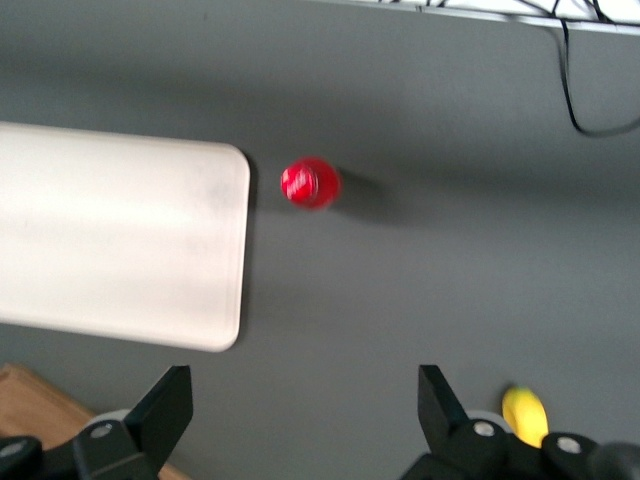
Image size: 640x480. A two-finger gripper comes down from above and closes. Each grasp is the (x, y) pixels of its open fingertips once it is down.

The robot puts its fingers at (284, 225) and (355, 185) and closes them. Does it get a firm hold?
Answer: No

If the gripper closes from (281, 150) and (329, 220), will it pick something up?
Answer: Yes

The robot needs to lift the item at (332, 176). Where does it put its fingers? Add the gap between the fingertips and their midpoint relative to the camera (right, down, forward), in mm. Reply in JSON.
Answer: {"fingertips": [[288, 148], [329, 217]], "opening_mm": 79, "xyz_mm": [-15, -57, 383]}

